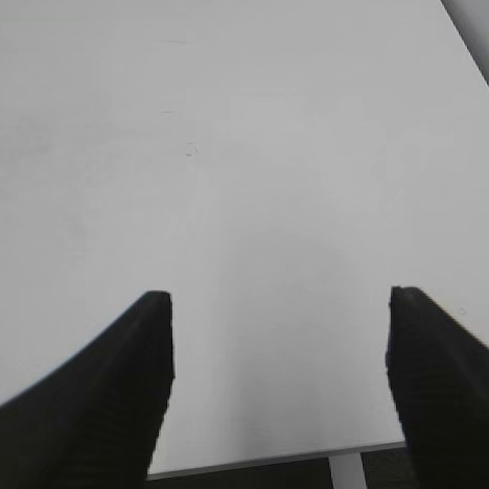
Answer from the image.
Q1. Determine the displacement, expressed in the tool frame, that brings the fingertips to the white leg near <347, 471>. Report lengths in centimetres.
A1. right 4.2 centimetres, down 21.1 centimetres, forward 13.3 centimetres

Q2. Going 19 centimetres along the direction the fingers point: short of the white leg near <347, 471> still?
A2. no

